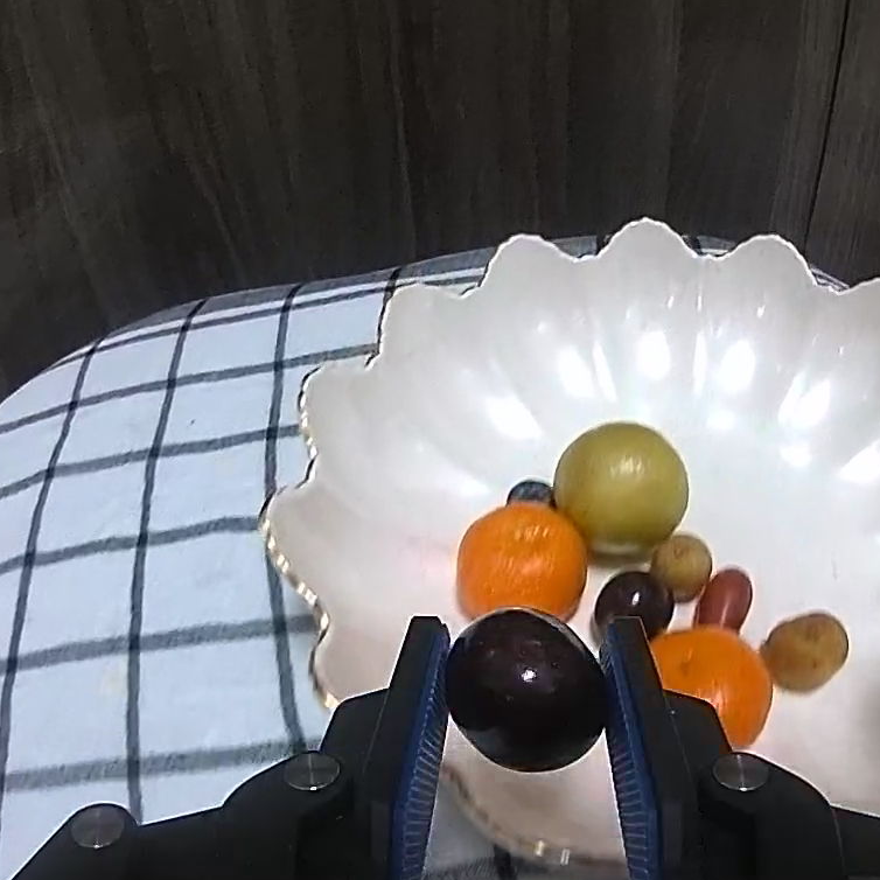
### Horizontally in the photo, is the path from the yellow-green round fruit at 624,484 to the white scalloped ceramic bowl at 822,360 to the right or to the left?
right

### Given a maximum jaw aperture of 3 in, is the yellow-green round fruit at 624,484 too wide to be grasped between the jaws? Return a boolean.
False

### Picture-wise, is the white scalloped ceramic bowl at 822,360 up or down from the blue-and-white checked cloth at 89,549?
up

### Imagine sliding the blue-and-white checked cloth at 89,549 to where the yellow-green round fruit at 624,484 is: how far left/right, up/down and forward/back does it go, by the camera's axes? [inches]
right: 9, up: 1, back: 1

